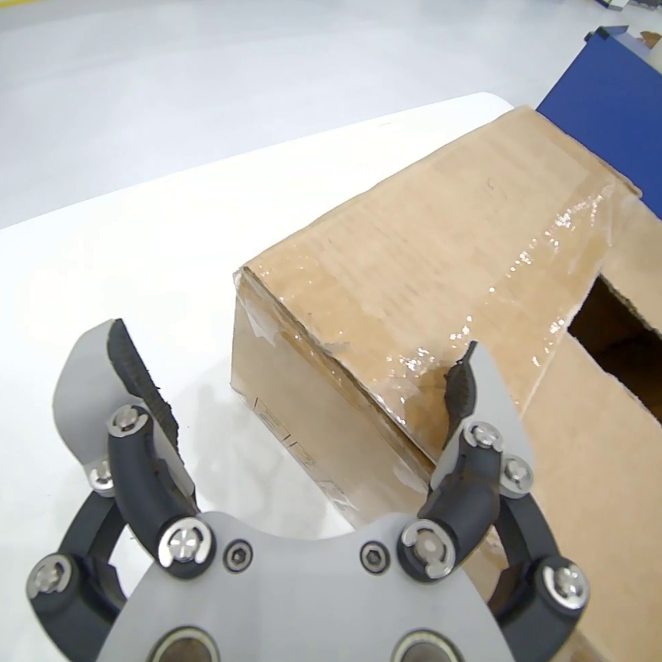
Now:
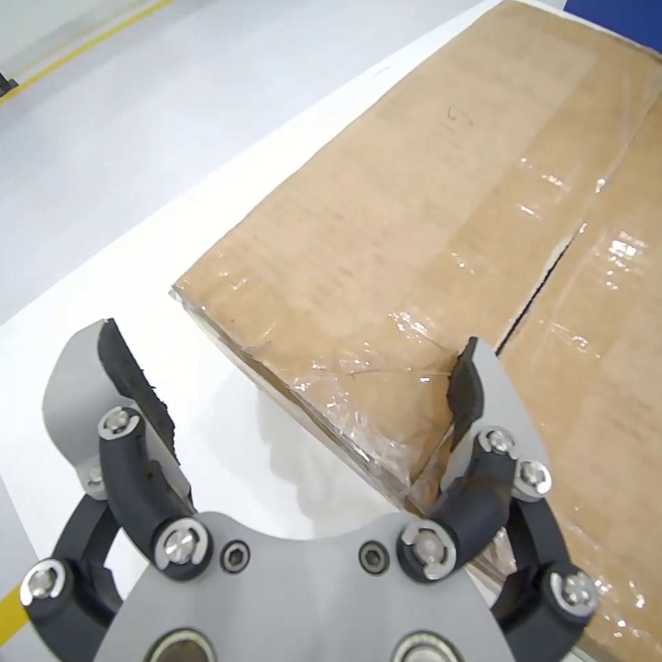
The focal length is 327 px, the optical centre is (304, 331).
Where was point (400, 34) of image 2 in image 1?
[380, 95]
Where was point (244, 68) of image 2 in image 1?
[232, 71]
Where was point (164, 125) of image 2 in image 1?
[136, 97]
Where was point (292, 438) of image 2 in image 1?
[260, 452]
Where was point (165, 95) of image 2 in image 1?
[144, 68]
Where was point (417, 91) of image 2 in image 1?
[462, 159]
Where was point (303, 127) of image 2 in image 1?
[308, 150]
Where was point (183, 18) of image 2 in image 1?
[181, 2]
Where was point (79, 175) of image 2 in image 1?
[23, 117]
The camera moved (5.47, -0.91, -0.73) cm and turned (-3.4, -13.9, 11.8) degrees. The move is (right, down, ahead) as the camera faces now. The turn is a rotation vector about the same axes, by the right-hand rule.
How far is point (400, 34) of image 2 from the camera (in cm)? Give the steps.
Same point in image 1: (380, 95)
Lens distortion: too large to triangulate
Depth ≈ 159.9 cm
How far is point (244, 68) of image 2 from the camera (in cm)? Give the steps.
Same point in image 1: (232, 71)
Lens distortion: too large to triangulate
Depth ≈ 158.0 cm
